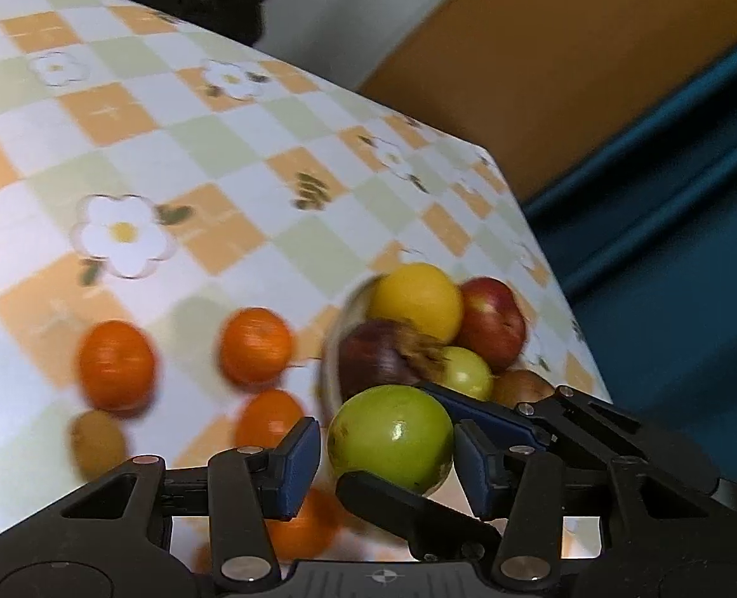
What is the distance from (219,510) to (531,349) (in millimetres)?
401

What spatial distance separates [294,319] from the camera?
0.877ft

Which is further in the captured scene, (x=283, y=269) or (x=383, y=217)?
(x=383, y=217)

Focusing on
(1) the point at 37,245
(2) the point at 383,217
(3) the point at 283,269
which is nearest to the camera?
(1) the point at 37,245

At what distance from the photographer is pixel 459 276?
41.2 centimetres

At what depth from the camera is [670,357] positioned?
1.613 ft

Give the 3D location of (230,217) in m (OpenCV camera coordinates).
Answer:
(-0.083, -0.049, 0.275)

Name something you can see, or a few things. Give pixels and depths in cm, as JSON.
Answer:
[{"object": "checked tablecloth", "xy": [141, 142], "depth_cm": 25.8}, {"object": "small brown fruit", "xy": [98, 440], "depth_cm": 14.5}, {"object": "yellow fruit", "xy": [418, 300], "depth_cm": 26.6}, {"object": "green round fruit", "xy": [392, 437], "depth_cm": 14.1}, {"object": "red apple", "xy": [492, 319], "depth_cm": 29.5}, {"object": "bowl", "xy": [332, 354], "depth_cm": 23.8}]

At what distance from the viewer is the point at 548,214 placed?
2.374 feet

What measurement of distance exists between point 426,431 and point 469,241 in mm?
341

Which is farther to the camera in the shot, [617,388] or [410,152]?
[617,388]

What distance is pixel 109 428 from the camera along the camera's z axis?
150 millimetres

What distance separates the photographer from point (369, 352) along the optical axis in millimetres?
222

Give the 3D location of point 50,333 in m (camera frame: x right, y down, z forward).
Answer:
(-0.137, 0.013, 0.171)

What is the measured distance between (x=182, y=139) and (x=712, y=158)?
668 mm

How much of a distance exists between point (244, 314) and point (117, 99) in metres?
0.181

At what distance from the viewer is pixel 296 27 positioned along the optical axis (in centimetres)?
108.4

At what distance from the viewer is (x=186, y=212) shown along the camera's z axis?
0.255 m
